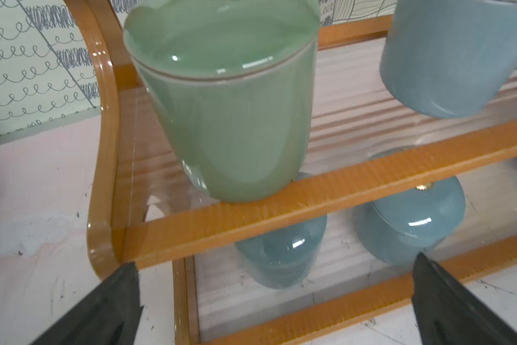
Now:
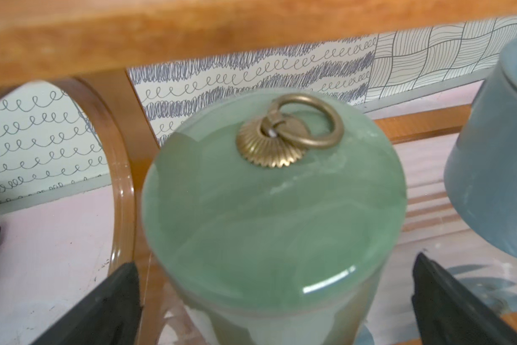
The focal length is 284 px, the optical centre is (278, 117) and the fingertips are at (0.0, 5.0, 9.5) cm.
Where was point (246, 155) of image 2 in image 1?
out of view
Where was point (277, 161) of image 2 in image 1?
out of view
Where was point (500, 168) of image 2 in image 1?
[415, 42]
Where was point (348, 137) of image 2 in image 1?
out of view
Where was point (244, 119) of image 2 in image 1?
out of view
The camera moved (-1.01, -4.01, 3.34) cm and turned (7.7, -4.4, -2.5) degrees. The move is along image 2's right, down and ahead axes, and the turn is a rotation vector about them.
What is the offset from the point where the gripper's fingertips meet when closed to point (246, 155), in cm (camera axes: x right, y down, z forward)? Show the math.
Match in image 1: out of view, so can't triangulate
Depth by eye ≈ 7.9 cm
Right of the camera = (x − centre x) × depth / focal length = (246 − 278) × 7.9 / 284 = -0.9 cm
Down from the camera = (y − centre y) × depth / focal length = (155 − 117) × 7.9 / 284 = 1.1 cm
Offset = (right, down, depth) − fingertips = (-0.9, 1.1, 7.9) − (0.0, 5.0, 9.5) = (-0.9, -3.9, -1.6) cm
Would the fingertips close on that exact spot? no
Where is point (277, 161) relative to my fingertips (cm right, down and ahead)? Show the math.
Match in image 1: out of view, so can't triangulate
Depth by eye ≈ 7.8 cm
Right of the camera = (x − centre x) × depth / focal length = (277 − 278) × 7.8 / 284 = 0.0 cm
Down from the camera = (y − centre y) × depth / focal length = (161 − 117) × 7.8 / 284 = 1.2 cm
Offset = (right, down, depth) − fingertips = (0.0, 1.2, 7.8) − (0.0, 5.0, 9.5) = (0.0, -3.8, -1.7) cm
Would the fingertips close on that exact spot? no
